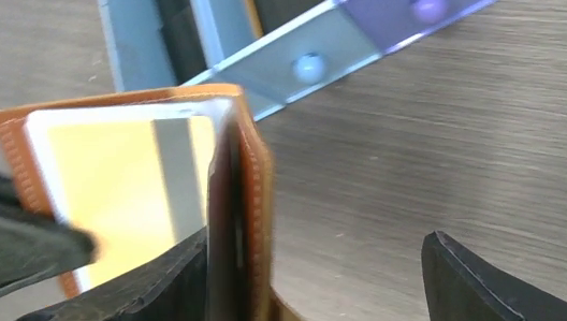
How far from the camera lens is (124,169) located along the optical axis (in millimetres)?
163

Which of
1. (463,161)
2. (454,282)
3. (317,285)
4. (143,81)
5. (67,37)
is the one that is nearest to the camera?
(454,282)

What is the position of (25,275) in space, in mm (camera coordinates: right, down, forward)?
(-94, 42, 178)

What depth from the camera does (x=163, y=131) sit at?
0.515ft

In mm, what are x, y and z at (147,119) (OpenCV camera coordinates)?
(-43, -13, 156)

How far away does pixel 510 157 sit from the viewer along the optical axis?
0.809 ft

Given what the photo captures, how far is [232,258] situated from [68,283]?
85mm

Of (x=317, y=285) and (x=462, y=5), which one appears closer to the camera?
(x=462, y=5)

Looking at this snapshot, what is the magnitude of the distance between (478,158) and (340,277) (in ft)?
0.364

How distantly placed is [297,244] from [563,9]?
0.210 m

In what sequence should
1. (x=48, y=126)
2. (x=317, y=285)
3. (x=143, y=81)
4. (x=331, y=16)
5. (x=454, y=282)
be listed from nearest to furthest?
(x=454, y=282) < (x=48, y=126) < (x=331, y=16) < (x=317, y=285) < (x=143, y=81)

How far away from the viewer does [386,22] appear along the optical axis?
25.6 cm

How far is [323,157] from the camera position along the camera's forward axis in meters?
0.305

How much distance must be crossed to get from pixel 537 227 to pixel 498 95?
77 mm

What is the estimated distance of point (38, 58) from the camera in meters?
0.470

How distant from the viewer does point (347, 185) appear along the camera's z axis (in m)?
0.294

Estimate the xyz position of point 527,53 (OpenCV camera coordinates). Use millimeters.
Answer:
(137, -60, 250)

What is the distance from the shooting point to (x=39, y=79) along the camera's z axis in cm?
46.6

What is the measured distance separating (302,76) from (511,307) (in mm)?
211

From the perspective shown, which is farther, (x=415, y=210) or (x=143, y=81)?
(x=143, y=81)

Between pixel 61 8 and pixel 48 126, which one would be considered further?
pixel 61 8

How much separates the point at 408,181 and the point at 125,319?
221 millimetres

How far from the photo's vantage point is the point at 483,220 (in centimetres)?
24.9
